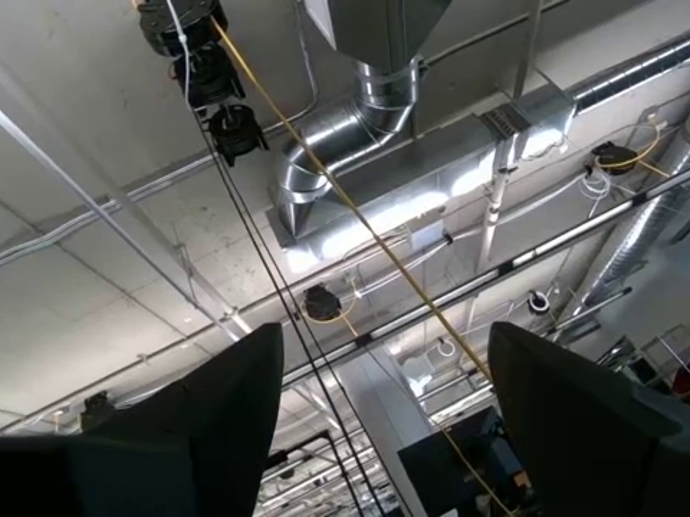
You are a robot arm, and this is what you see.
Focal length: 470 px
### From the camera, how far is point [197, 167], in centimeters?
The camera is 219.8 centimeters from point [197, 167].

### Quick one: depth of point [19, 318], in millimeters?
The camera is 2509 millimeters from point [19, 318].

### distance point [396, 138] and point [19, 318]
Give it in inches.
Approximately 90.1 inches.

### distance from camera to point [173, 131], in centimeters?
200.4 centimeters.

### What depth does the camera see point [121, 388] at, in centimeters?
That's 368.5 centimeters.

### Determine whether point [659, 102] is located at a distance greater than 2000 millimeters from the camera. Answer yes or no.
yes

